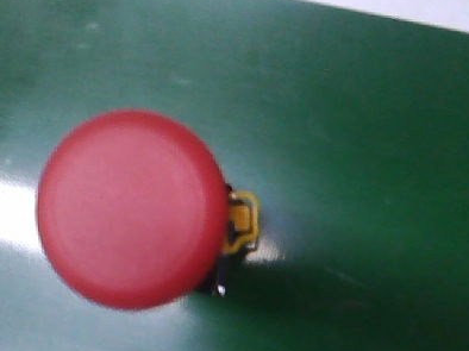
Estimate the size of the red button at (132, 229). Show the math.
True size ≈ 3.0 cm
Edges: (132, 111), (132, 308)
Apparent size = 308 - 111 = 197 px
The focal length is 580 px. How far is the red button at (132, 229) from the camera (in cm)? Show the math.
Depth = focal length * true size / apparent size = 580 * 3.0 / 197 = 8.8 cm
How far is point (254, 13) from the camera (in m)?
0.187
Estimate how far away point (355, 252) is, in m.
0.183
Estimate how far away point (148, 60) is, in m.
0.189
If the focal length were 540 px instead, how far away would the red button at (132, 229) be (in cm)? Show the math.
Depth = focal length * true size / apparent size = 540 * 3.0 / 197 = 8.2 cm
